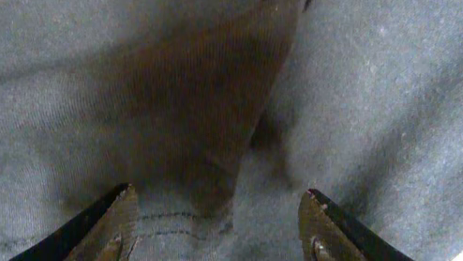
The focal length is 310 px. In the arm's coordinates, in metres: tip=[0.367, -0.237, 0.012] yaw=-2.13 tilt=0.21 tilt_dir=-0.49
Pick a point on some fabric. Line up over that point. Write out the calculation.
Fabric: pixel (67, 7)
Spot straight below the gripper: (218, 184)
Gap right in the picture ≈ -0.048 m
Gap up in the picture ≈ 0.057 m
Picture right, in the arm's axes = (cos(yaw), sin(yaw)) = (cos(-2.13), sin(-2.13)) = (-0.531, -0.848)
Picture up, in the arm's axes = (-sin(yaw), cos(yaw)) = (0.848, -0.531)
Move = gap right × picture right + gap up × picture up = -0.048 × (-0.531, -0.848) + 0.057 × (0.848, -0.531) = (0.074, 0.010) m
Target = tip + move = (0.367, -0.237) + (0.074, 0.010) = (0.441, -0.227) m
Distance to move = √(0.074² + 0.010²) = 0.075 m
Lined up already (within 0.02 m)? 0.075 ≥ 0.02, so no
